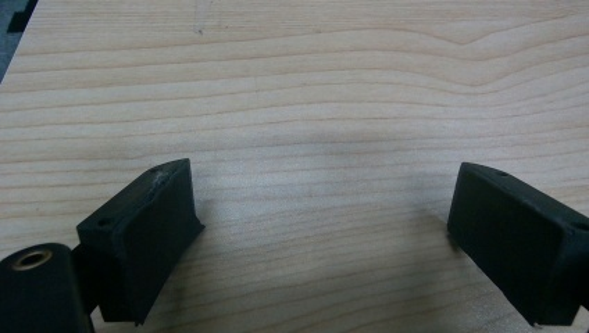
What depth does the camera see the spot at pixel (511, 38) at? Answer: Along the camera's viewing axis, the spot at pixel (511, 38) is 14.1 cm out.
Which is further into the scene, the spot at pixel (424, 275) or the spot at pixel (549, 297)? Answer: Comparing the spot at pixel (549, 297) and the spot at pixel (424, 275), the more distant object is the spot at pixel (424, 275).
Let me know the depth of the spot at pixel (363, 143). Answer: The spot at pixel (363, 143) is at a depth of 11.7 cm.
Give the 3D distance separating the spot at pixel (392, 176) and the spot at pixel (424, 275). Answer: A straight line from the spot at pixel (392, 176) to the spot at pixel (424, 275) would be 3.5 cm long.
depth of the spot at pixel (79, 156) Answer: The spot at pixel (79, 156) lies at roughly 11.5 cm from the camera.
